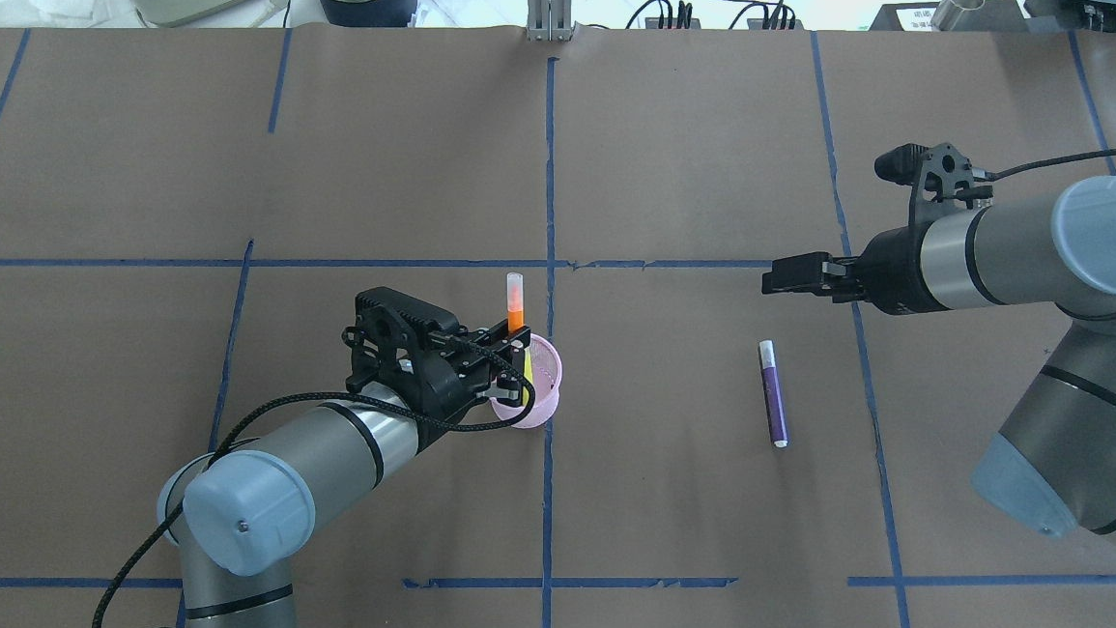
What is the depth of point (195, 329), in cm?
85.9
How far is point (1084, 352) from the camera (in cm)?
48.4
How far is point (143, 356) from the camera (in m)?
0.847
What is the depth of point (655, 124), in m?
0.979
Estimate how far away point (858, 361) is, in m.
0.856
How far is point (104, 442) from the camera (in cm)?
80.4
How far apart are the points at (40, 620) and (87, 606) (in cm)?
4.9
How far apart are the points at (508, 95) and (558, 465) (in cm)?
54.9
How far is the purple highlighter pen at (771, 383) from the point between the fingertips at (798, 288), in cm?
16.8
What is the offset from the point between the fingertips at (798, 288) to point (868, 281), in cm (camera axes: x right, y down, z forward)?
1.5, 0.5, -12.8
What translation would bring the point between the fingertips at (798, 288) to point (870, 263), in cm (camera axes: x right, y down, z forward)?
1.5, -1.0, -13.1
